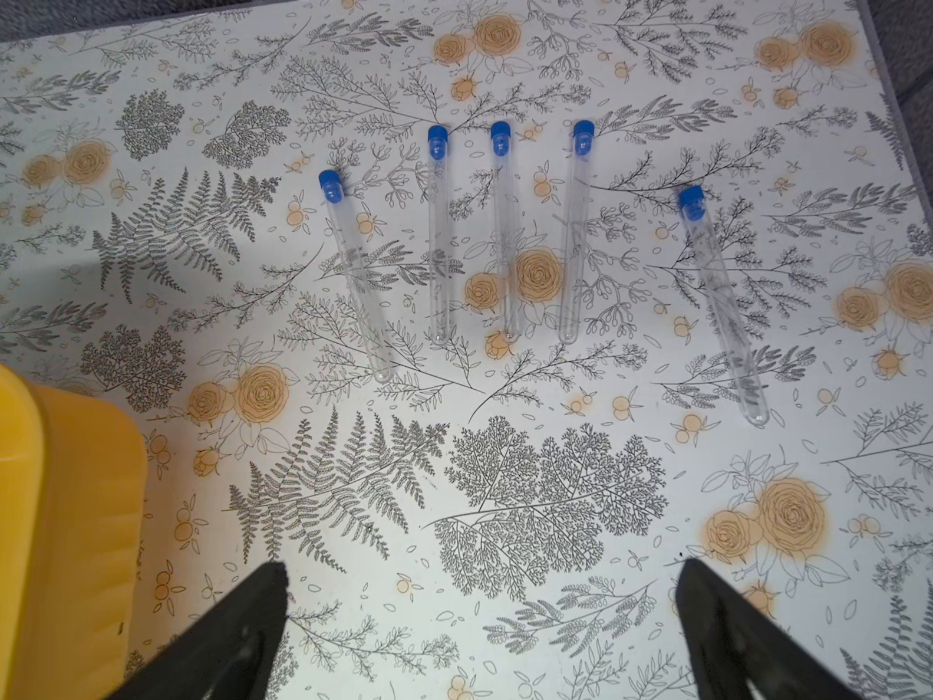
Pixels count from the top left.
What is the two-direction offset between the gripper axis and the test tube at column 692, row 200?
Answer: I'd say 6.0 in right and 2.2 in up.
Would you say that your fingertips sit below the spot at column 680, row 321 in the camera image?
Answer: Yes.
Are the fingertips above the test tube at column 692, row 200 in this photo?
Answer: No.
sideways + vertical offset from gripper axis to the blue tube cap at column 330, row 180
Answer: It needs 4.4 in left and 2.6 in up.
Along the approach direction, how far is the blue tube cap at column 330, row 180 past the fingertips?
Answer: Approx. 10.3 in.
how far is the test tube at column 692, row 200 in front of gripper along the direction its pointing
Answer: Estimated 9.4 in.
